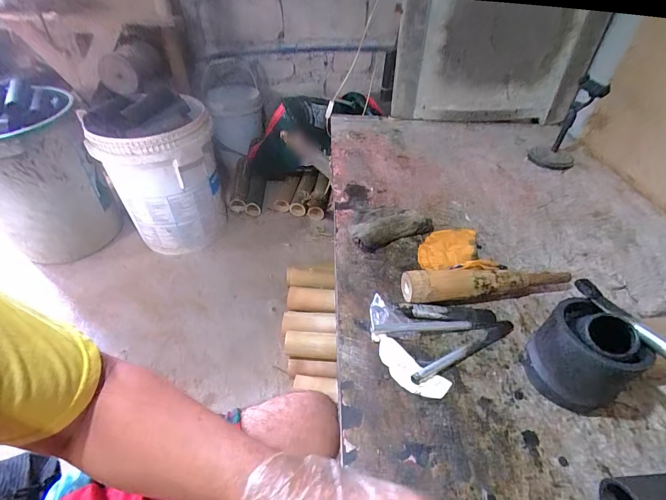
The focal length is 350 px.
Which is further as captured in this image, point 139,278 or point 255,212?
point 255,212

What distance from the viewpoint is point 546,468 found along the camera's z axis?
389 millimetres

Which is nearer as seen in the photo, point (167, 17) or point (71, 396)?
point (71, 396)

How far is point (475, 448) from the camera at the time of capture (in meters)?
0.40

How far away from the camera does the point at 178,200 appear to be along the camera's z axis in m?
1.19

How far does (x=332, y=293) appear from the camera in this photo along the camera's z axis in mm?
1088

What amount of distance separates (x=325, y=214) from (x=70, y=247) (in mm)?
965

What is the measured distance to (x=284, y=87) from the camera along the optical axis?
189.0 centimetres

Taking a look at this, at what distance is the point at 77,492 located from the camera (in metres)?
0.36

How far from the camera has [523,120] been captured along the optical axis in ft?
3.58

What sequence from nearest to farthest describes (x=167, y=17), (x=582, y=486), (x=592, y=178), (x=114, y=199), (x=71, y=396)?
(x=71, y=396), (x=582, y=486), (x=592, y=178), (x=114, y=199), (x=167, y=17)

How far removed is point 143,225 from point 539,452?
132.6 centimetres

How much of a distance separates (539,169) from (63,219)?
4.933 ft

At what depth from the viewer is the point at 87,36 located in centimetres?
120.8

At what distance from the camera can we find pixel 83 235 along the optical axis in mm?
1287

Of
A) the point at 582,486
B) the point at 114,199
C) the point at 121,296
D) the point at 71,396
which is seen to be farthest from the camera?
the point at 114,199

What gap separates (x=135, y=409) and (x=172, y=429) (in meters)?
0.04

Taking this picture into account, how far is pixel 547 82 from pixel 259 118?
106.6cm

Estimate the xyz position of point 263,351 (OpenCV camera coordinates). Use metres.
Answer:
(-0.216, 0.312, 1.084)

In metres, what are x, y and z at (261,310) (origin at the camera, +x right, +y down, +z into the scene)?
(-0.243, 0.206, 1.198)

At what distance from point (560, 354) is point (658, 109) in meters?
0.85

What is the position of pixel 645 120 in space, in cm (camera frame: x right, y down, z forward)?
(79.3, -32.9, 89.1)

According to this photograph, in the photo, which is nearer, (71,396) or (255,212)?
(71,396)
